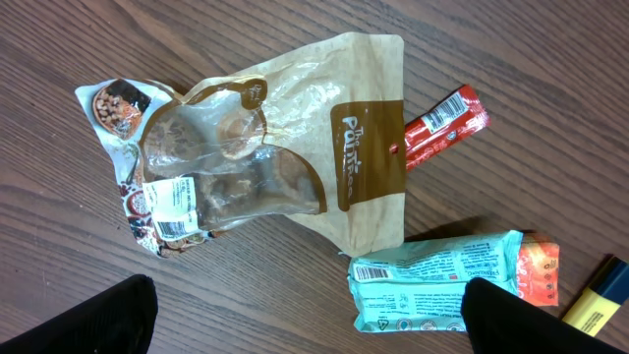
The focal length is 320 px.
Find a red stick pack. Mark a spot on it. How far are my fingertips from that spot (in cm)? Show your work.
Where the fingertips would meet: pixel (311, 292), depth ≈ 9.5 cm
Red stick pack: pixel (457, 118), depth ≈ 23.2 cm
Ahead = object depth - fingertip depth = 23.2 - 9.5 = 13.7 cm
Right of the fingertips ≈ 10.7 cm
Down from the fingertips ≈ -7.6 cm
Straight-line distance = √(ahead² + right² + down²) = √(13.7² + 10.7² + (-7.6)²) = 19.0 cm
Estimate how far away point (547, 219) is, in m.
0.261
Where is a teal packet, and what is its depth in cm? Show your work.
Location: (407, 279)
Edge pixels: (353, 296), (515, 277)
Size in the image = √((515 - 353)² + (296 - 277)²) = 163 px
Actual size ≈ 12.2 cm
Depth = focal length · actual size / size in the image = 320 · 12.2 / 163 = 24.0 cm
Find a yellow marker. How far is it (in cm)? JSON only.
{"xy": [605, 293], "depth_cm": 26.2}
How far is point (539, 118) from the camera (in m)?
0.241
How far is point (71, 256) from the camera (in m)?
0.274
